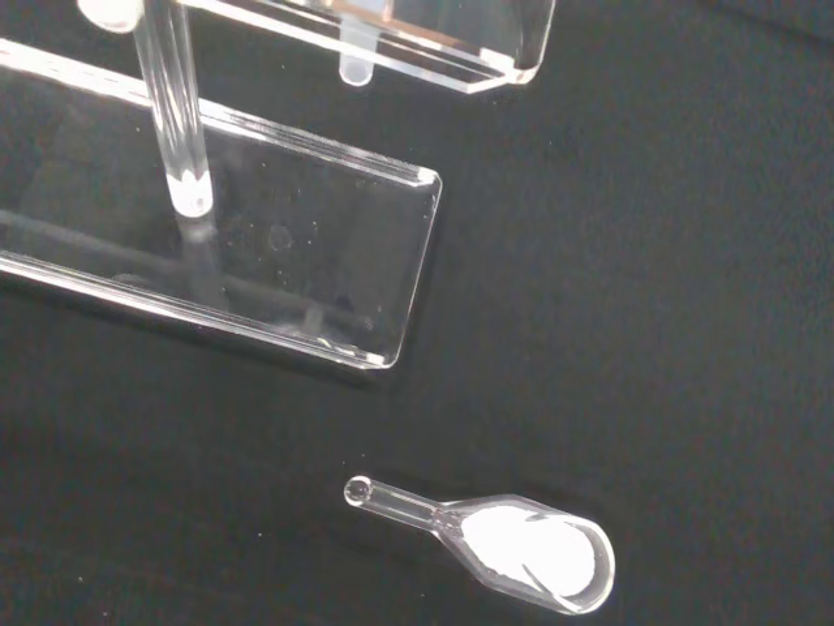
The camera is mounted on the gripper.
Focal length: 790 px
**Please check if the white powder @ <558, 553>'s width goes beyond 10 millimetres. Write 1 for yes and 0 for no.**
1

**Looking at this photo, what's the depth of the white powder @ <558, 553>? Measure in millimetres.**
309 millimetres.

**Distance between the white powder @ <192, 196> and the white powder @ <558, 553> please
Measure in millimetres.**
That's roughly 202 millimetres.

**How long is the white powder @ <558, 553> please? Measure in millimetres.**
It's about 54 millimetres long.

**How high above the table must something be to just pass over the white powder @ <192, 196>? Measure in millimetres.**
It reaches 34 millimetres.

